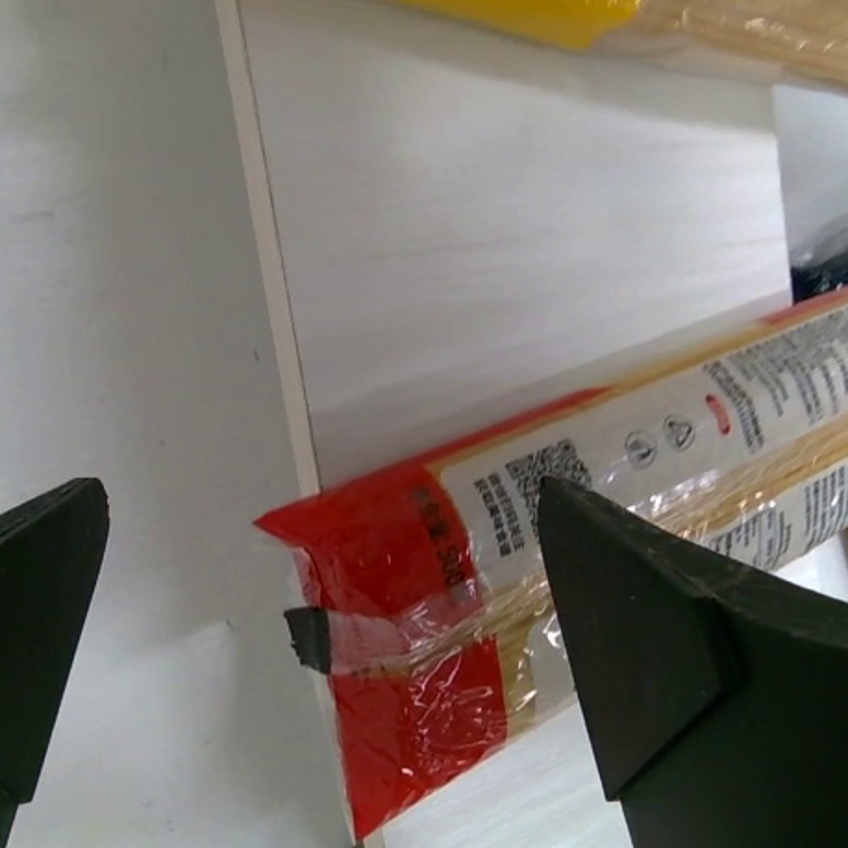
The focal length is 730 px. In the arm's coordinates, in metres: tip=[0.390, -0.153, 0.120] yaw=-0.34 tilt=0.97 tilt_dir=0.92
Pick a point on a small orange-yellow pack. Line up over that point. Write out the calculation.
Small orange-yellow pack: pixel (828, 23)
Going straight down, the gripper lands at: (201, 467)
Gap right in the image ~ 0.187 m
Gap up in the image ~ 0.146 m
Image right, in the arm's axes = (cos(yaw), sin(yaw)) = (cos(-0.34), sin(-0.34)) = (0.943, -0.333)
Image up, in the arm's axes = (-sin(yaw), cos(yaw)) = (0.333, 0.943)
Move = gap right * image right + gap up * image up = 0.187 * (0.943, -0.333) + 0.146 * (0.333, 0.943) = (0.225, 0.075) m
Target = tip + move = (0.390, -0.153) + (0.225, 0.075) = (0.615, -0.078) m
Length of the move = sqrt(0.225**2 + 0.075**2) = 0.237 m
Already lined up (within 0.02 m)? 0.237 >= 0.02, so no
